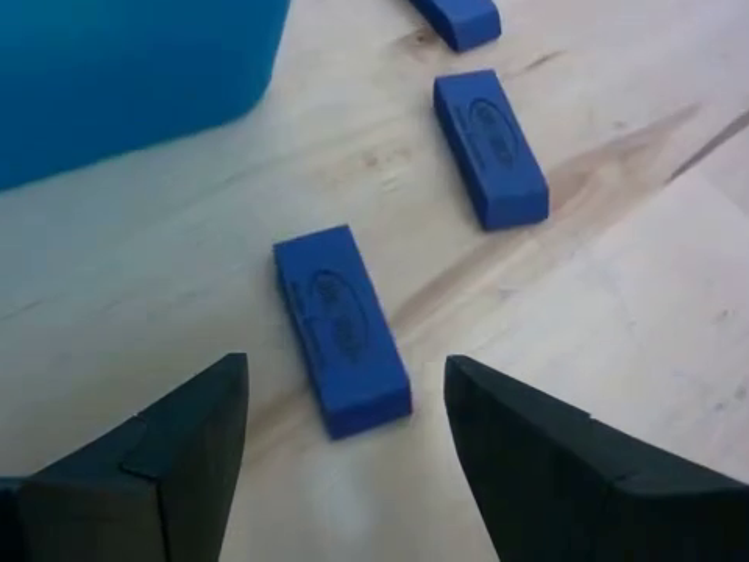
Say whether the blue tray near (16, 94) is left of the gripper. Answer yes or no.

yes

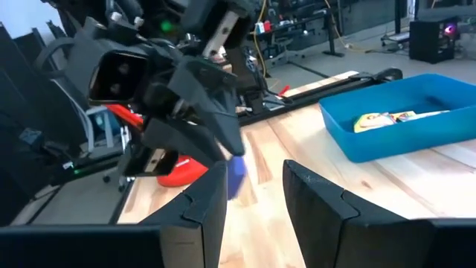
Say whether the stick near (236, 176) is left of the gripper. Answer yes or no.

yes

